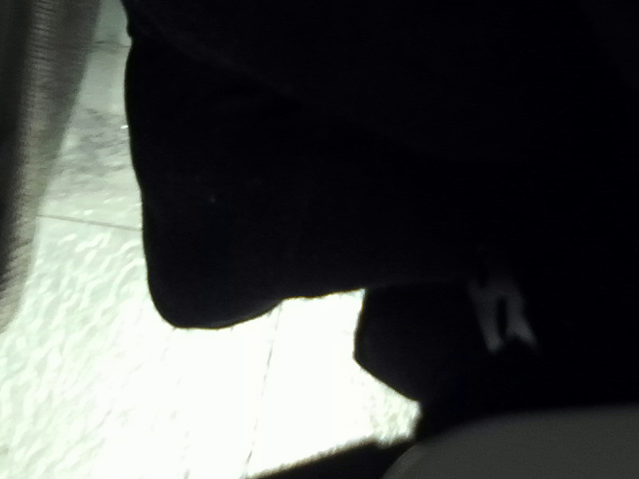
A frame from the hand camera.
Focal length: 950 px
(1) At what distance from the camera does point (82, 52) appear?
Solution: 36.2 cm
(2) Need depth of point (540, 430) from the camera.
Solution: 7.8 cm
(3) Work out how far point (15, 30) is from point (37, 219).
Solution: 7.6 cm
